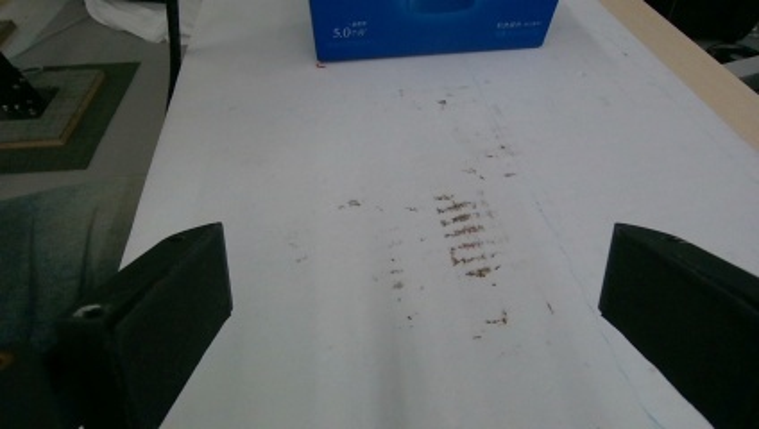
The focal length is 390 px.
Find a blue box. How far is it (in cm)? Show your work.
Location: (434, 27)
Opposite edges: (314, 31), (546, 31)
Apparent size = 546 - 314 = 232 px
True size ≈ 24.1 cm
Depth = focal length × true size / apparent size = 390 × 24.1 / 232 = 40.5 cm
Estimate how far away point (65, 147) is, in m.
1.285
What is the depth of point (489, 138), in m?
0.335
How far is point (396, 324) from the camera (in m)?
0.235
